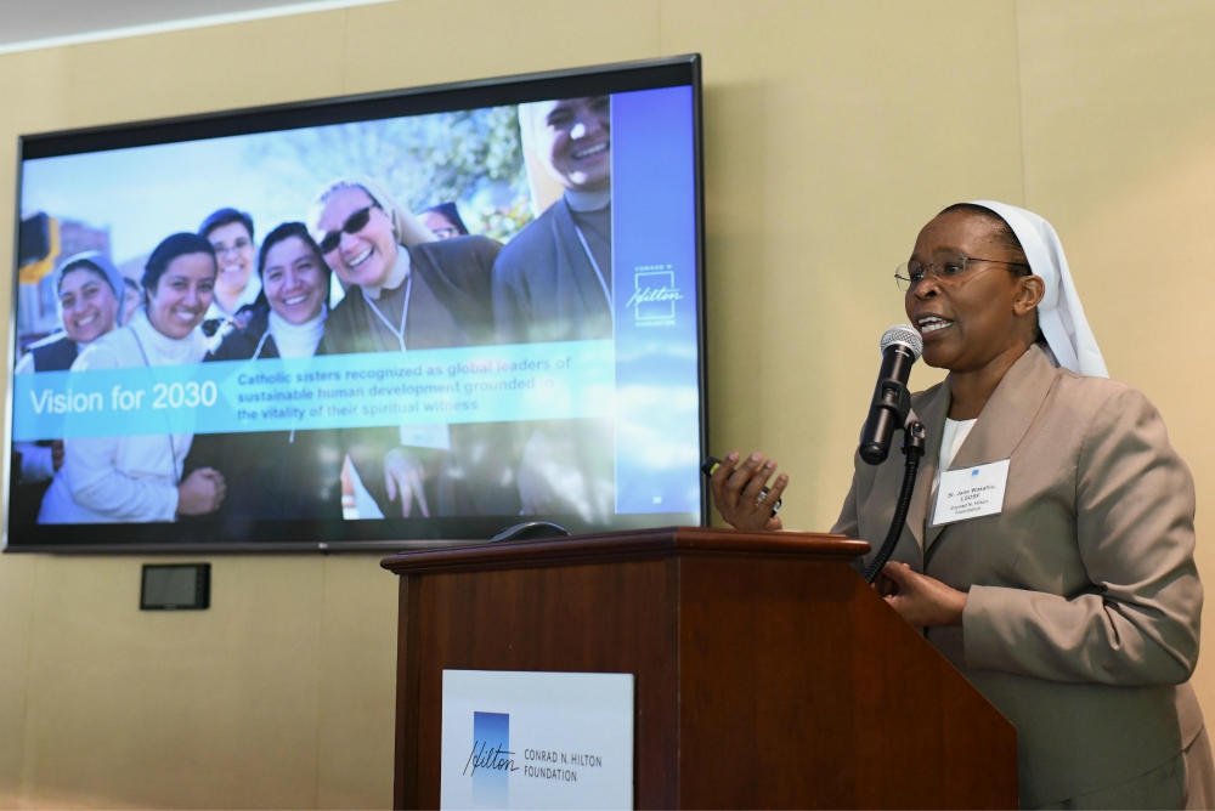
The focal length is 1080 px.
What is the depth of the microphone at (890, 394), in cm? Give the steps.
Edges: (906, 324), (876, 465)
True size across the view ≈ 21.3 cm
Apparent size = √((906 − 876)² + (465 − 324)²) = 144 px
Distance from the camera = focal length × true size ÷ apparent size = 1080 × 21.3 ÷ 144 = 159.8 cm
